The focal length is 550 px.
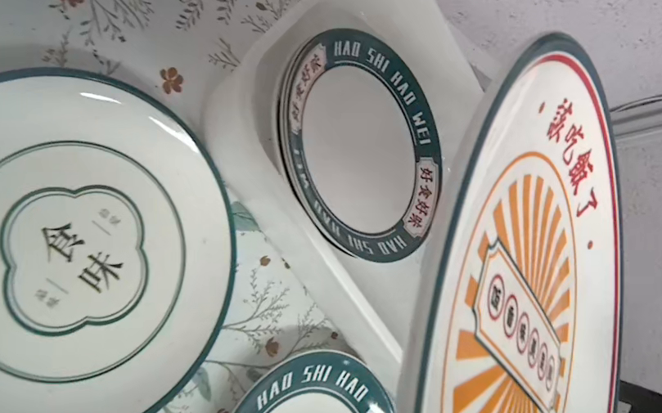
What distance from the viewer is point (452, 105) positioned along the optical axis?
1.658 ft

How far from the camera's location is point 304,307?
41.8cm

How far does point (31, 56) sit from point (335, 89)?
0.202m

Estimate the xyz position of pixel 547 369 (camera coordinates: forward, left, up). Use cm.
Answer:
(16.9, -6.8, -4.8)

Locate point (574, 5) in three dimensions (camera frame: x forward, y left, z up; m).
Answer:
(0.548, -0.264, 0.204)

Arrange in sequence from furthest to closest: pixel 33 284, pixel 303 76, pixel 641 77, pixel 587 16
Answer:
pixel 641 77 → pixel 587 16 → pixel 303 76 → pixel 33 284

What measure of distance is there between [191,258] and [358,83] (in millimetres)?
190

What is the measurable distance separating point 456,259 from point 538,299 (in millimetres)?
70

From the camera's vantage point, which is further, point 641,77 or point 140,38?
point 641,77

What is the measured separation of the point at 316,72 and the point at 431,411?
1.146 feet

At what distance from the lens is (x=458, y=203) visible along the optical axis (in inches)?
3.92

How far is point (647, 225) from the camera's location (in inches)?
29.20

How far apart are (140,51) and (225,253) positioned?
13.1cm

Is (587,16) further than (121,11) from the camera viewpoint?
Yes

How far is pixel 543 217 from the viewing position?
16.0 centimetres

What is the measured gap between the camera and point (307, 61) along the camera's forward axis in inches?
15.91

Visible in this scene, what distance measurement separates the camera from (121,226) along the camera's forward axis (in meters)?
0.331

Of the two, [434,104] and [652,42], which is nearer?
[434,104]

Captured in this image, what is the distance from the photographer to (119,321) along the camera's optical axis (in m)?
0.323

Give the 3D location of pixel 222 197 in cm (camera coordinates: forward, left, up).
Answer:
(36.6, 6.6, 0.7)

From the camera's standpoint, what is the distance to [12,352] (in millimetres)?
289

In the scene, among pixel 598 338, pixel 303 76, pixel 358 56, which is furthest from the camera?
pixel 358 56

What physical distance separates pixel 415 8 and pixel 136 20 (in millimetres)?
220
